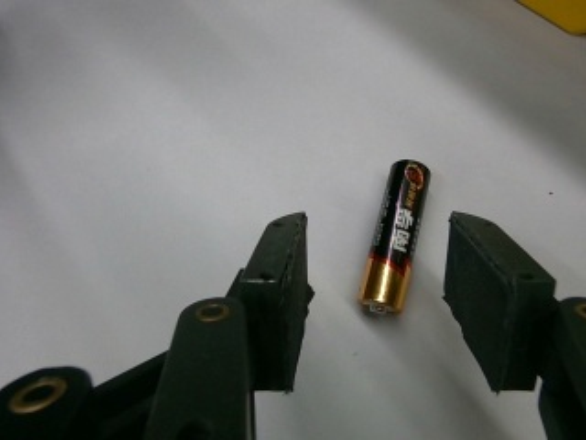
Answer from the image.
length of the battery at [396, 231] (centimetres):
5.0
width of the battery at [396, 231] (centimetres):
1.3
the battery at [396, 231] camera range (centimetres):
12.2
